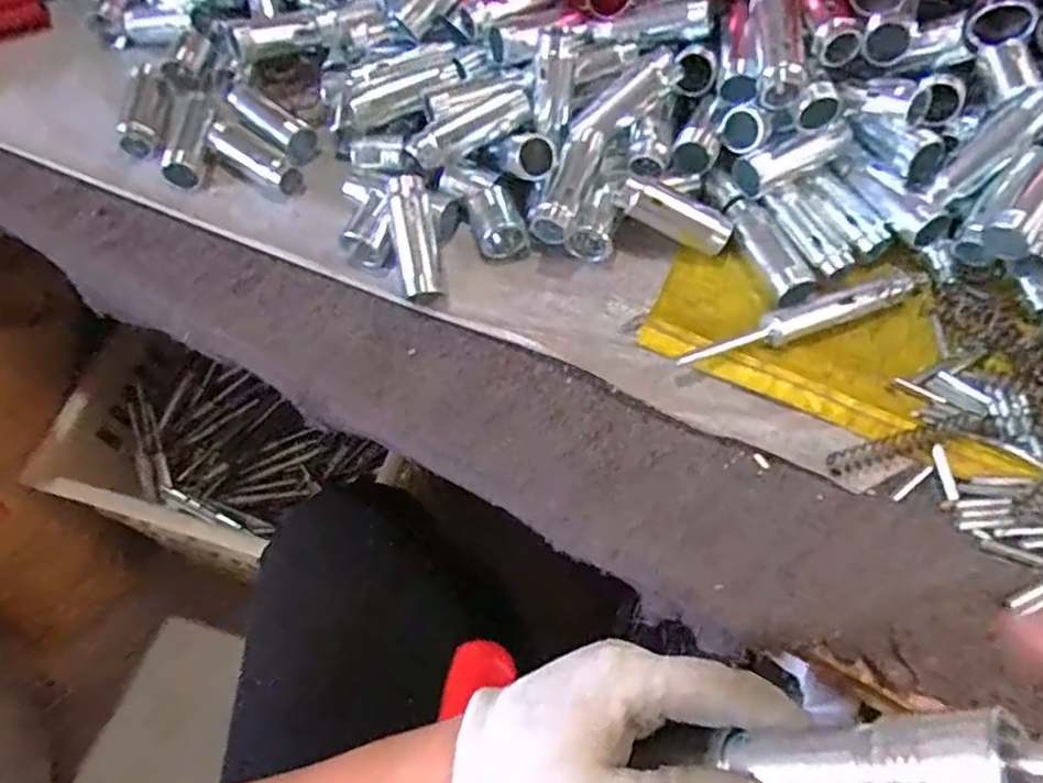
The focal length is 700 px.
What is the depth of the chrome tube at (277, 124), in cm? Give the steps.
Edges: (229, 86), (315, 156)
Actual size ≈ 7.4 cm
Apparent size = √((315 − 229)² + (156 − 86)²) = 111 px
Depth = focal length × actual size / apparent size = 700 × 7.4 / 111 = 46.7 cm
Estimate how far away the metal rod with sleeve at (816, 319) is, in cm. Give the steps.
Edges: (676, 362), (927, 277)
Actual size ≈ 14.6 cm
Apparent size = √((927 − 676)² + (362 − 277)²) = 265 px
Depth = focal length × actual size / apparent size = 700 × 14.6 / 265 = 38.6 cm
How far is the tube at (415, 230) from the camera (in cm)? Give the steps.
Edges: (402, 175), (425, 300)
Actual size ≈ 7.3 cm
Apparent size = √((425 − 402)² + (300 − 175)²) = 127 px
Depth = focal length × actual size / apparent size = 700 × 7.3 / 127 = 40.2 cm
